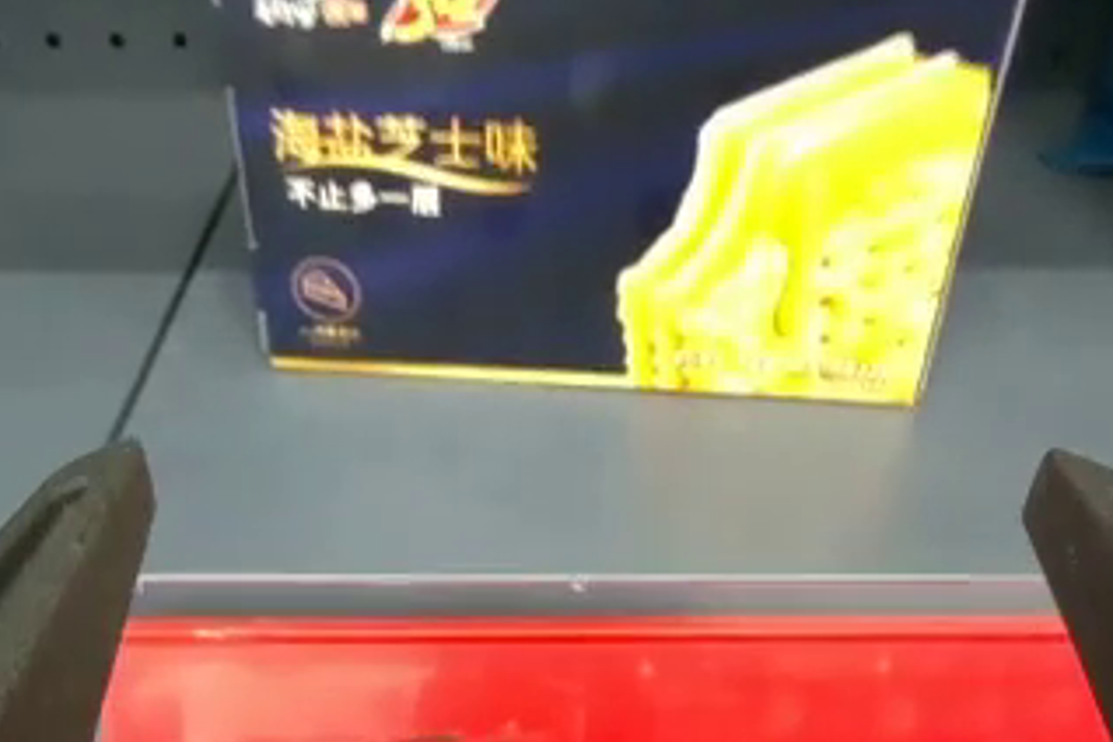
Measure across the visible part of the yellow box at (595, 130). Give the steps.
Physical size: about 17.1 cm
Opposite edges: (229, 109), (980, 154)
Size in pixels = sqrt((980 - 229)^2 + (154 - 109)^2) = 752 px
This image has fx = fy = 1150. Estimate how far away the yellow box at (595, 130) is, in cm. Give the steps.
Distance = focal length * physical size / size in pixels = 1150 * 17.1 / 752 = 26.2 cm
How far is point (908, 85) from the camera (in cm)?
24.9
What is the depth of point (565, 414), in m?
0.291
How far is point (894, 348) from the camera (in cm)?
29.1
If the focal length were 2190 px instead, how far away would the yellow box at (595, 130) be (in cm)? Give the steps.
Distance = focal length * physical size / size in pixels = 2190 * 17.1 / 752 = 49.8 cm
